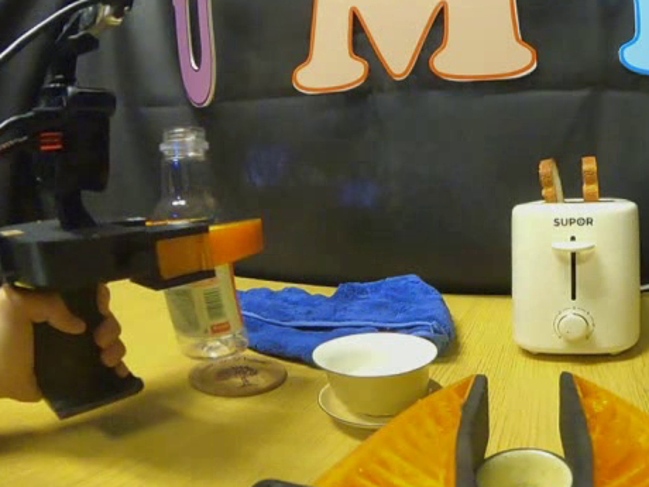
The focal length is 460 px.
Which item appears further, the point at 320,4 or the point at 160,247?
the point at 320,4

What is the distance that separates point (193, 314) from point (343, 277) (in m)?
0.448

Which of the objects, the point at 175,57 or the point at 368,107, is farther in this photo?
the point at 175,57

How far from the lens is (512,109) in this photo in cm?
55.8

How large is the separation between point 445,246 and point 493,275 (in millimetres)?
90

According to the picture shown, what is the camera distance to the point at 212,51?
2.241 feet

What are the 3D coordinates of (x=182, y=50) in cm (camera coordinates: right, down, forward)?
(-33.2, -40.8, 82.2)

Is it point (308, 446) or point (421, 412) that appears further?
point (308, 446)

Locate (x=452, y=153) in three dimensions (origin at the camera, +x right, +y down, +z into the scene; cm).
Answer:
(18.2, -14.9, 61.7)

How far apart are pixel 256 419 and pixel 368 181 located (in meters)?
0.466

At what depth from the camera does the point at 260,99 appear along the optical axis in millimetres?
758

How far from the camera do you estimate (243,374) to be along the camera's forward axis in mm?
414

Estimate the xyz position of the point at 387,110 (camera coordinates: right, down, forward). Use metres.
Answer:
(0.087, -0.224, 0.647)

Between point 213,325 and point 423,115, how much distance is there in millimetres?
451

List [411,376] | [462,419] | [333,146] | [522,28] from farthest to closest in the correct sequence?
[333,146] > [522,28] > [411,376] > [462,419]

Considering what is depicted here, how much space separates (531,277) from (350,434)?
233 mm

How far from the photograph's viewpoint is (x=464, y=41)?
566 millimetres

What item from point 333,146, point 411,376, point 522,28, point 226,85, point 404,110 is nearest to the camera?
point 411,376

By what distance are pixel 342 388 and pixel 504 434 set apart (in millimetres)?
118

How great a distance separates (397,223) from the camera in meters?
0.697

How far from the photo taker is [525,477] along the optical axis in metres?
0.097

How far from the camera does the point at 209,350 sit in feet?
1.207

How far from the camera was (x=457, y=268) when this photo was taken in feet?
2.208
